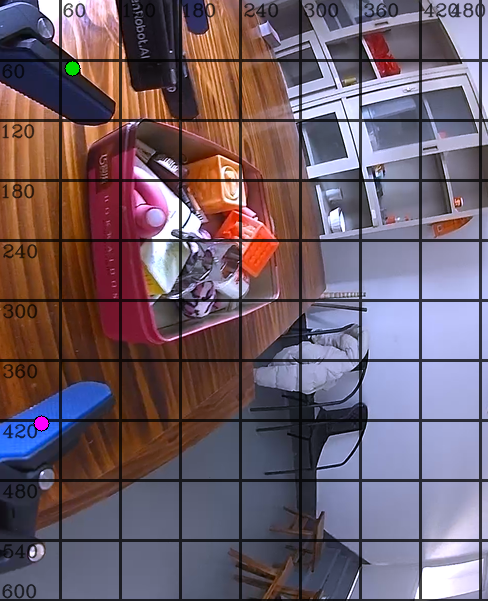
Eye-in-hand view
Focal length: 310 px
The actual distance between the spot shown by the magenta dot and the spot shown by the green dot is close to one hundred eight millimetres.
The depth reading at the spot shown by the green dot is sixty-two millimetres.
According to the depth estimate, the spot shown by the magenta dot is seventy-three millimetres from the camera.
